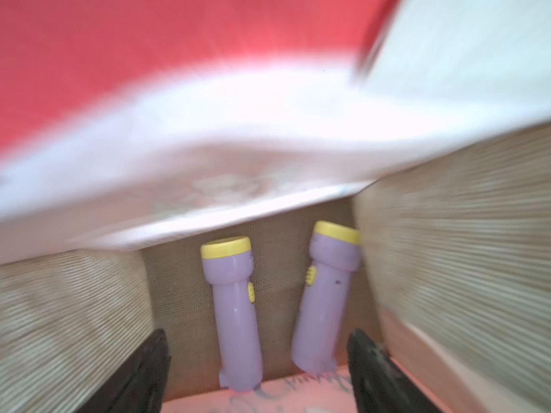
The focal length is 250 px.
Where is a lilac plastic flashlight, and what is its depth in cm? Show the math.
Pixel: (335, 249)
Edge pixels: (302, 294), (345, 302)
Size in pixels = √((345 - 302)² + (302 - 294)²) = 44 px
Physical size ≈ 3.7 cm
Distance from the camera = focal length · physical size / size in pixels = 250 · 3.7 / 44 = 21.0 cm
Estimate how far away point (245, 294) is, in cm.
22.5
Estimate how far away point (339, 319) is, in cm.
21.9
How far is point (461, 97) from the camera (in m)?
0.063
